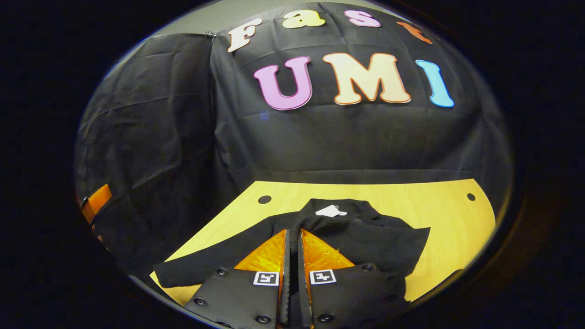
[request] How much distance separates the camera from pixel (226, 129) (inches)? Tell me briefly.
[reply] Pixel (226, 129) lies at roughly 33.9 inches from the camera.
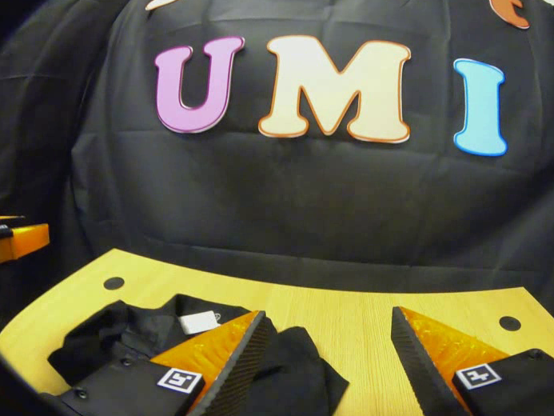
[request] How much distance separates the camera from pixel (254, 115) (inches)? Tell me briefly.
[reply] Pixel (254, 115) lies at roughly 24.9 inches from the camera.
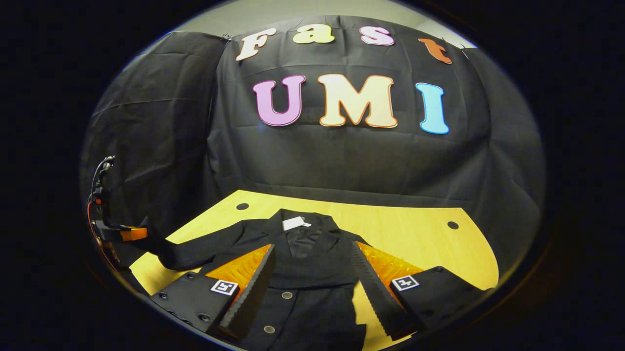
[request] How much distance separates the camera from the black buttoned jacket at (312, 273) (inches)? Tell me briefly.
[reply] The black buttoned jacket at (312, 273) lies at roughly 12.2 inches from the camera.
